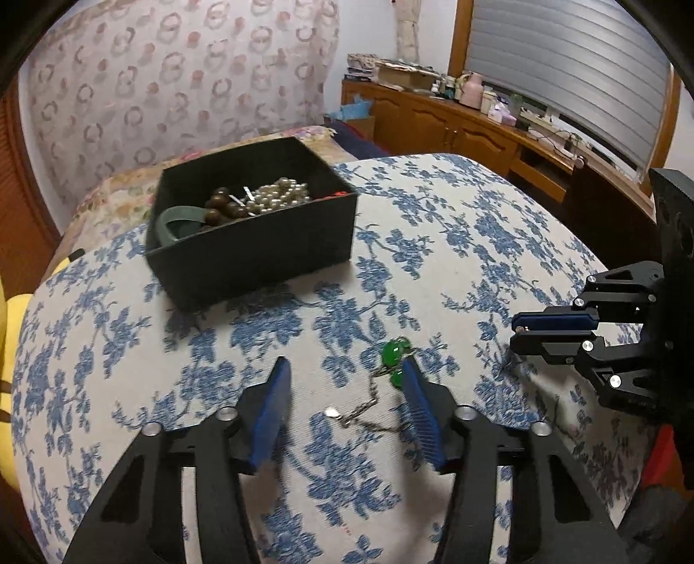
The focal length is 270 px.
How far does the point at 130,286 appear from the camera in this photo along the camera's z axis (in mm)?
164

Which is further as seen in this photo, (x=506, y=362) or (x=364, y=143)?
(x=364, y=143)

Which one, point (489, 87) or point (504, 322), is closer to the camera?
point (504, 322)

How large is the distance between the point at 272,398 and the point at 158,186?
0.589 feet

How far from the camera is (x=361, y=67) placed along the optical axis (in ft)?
4.929

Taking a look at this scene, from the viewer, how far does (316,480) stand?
0.103 metres

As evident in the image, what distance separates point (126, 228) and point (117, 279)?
74.0cm

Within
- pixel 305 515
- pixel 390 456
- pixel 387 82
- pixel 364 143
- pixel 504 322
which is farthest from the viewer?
pixel 387 82

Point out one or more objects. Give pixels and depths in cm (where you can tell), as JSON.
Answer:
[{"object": "green-stone chain", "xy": [392, 353]}, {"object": "bed", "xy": [130, 191], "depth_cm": 78.5}, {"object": "black open box", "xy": [255, 243], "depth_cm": 14.1}, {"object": "wooden sideboard", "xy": [455, 125], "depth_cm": 114.5}]

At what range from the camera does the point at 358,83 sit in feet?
5.122

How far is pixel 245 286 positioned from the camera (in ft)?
0.534

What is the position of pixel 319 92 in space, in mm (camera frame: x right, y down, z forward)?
(-211, -1584, 1634)

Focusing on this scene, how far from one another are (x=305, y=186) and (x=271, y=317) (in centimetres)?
12.3

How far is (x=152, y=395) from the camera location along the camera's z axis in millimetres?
117

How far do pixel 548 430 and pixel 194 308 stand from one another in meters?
0.191

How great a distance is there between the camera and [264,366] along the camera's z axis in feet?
0.455

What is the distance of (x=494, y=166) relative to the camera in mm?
1072

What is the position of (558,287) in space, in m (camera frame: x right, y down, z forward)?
(0.204, -0.007, 0.198)
